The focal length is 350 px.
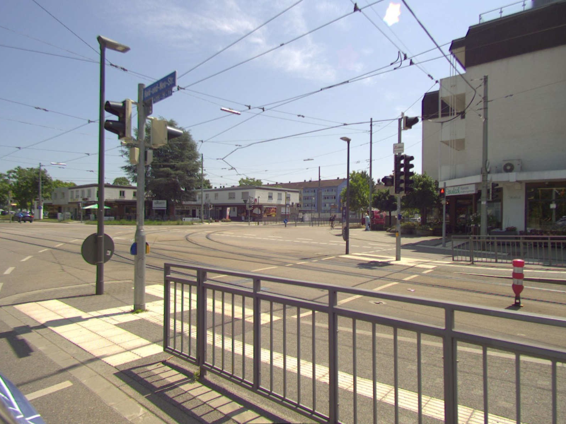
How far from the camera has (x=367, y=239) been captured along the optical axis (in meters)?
23.4

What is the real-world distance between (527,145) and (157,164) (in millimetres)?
55201

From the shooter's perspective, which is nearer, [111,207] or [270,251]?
[270,251]

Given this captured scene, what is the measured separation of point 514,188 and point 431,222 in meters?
12.6

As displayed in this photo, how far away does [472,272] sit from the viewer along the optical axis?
31.0ft

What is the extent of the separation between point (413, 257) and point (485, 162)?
7.99m

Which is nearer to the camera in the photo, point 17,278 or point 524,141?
point 17,278

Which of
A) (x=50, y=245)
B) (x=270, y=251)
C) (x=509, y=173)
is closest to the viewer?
(x=270, y=251)

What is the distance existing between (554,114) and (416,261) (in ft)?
43.4

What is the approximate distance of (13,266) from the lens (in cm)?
924

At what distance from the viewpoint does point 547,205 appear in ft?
59.7

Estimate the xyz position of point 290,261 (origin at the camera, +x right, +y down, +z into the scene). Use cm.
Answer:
(25, 155, 1131)

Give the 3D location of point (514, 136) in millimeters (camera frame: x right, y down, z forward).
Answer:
(12566, -3954, 19077)

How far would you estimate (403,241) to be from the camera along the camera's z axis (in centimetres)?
2143

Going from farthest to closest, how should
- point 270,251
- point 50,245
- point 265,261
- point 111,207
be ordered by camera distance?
point 111,207, point 50,245, point 270,251, point 265,261

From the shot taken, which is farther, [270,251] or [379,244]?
[379,244]

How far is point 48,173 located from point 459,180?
259ft

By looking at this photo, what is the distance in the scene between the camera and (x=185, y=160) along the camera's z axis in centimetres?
6094

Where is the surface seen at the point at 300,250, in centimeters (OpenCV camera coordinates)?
(75, 157, 1477)

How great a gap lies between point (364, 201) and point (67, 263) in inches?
1549

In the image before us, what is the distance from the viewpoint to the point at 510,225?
739 inches

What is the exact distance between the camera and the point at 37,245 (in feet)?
49.7

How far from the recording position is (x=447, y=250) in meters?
16.7
